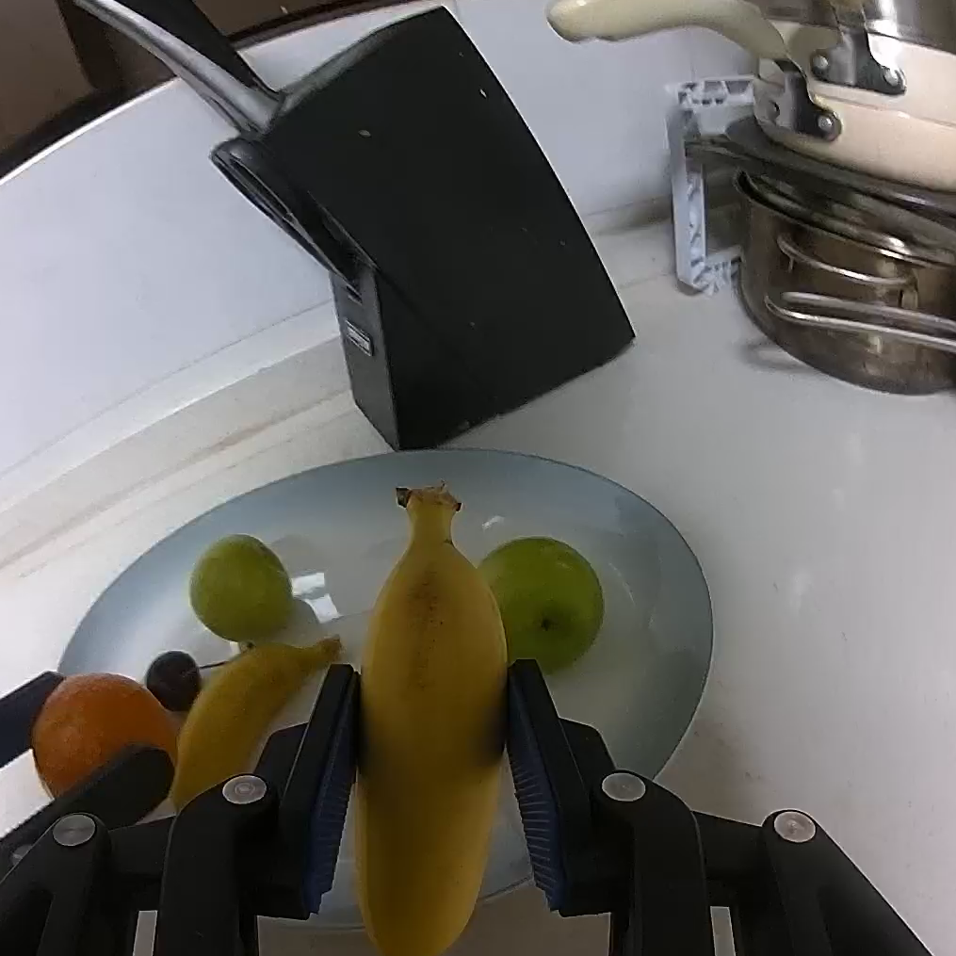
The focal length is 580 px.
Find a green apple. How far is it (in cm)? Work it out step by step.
Position in the image: (550, 598)
Endpoints: (527, 537), (569, 663)
Size in the image = √((569 − 527)² + (663 − 537)²) = 133 px
Physical size ≈ 4.7 cm
Depth = focal length × physical size / size in the image = 580 × 4.7 / 133 = 20.5 cm
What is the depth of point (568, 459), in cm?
30.3
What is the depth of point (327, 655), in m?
0.242
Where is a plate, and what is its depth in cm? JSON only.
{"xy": [335, 526], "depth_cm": 29.9}
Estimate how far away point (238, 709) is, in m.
0.215
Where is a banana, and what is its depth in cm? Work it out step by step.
Position in the image: (434, 644)
Endpoints: (360, 724), (503, 731)
Size in the image = √((503 − 360)² + (731 − 724)²) = 143 px
Physical size ≈ 2.7 cm
Depth = focal length × physical size / size in the image = 580 × 2.7 / 143 = 11.0 cm
